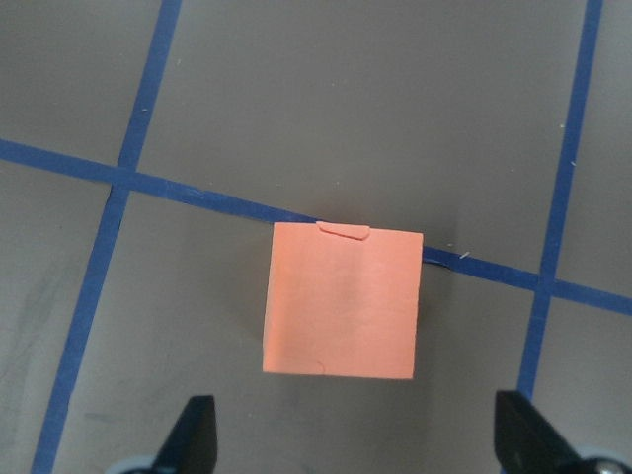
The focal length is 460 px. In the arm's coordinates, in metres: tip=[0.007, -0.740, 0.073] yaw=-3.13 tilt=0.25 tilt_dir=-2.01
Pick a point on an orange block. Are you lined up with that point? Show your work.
Orange block: at (341, 308)
Where the gripper would land: (326, 367)
Gap right in the image: about -0.001 m
Gap up in the image: about 0.032 m
Image right, in the arm's axes = (cos(yaw), sin(yaw)) = (cos(-3.13), sin(-3.13)) = (-1.000, -0.012)
Image up, in the arm's axes = (-sin(yaw), cos(yaw)) = (0.012, -1.000)
Move = gap right * image right + gap up * image up = -0.001 * (-1.000, -0.012) + 0.032 * (0.012, -1.000) = (0.001, -0.032) m
Target = tip + move = (0.007, -0.740) + (0.001, -0.032) = (0.008, -0.772) m
Distance to move = sqrt(0.001^2 + (-0.032)^2) = 0.032 m
Lined up (within 0.02 m)? 0.032 >= 0.02, so no
